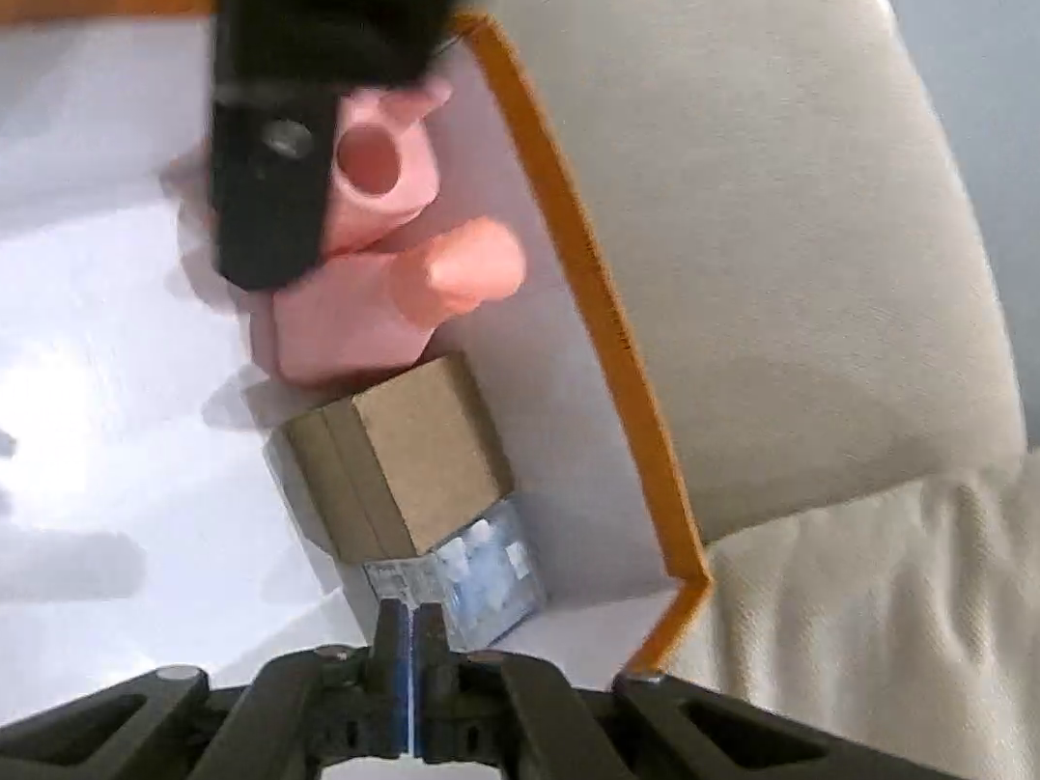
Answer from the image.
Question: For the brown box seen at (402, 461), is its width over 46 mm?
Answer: Yes

